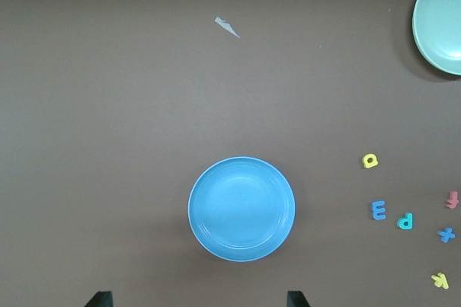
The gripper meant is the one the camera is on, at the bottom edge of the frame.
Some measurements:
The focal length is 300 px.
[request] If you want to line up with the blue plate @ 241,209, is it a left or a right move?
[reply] Right.
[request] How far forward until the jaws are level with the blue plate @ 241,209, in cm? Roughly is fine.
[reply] 40 centimeters.
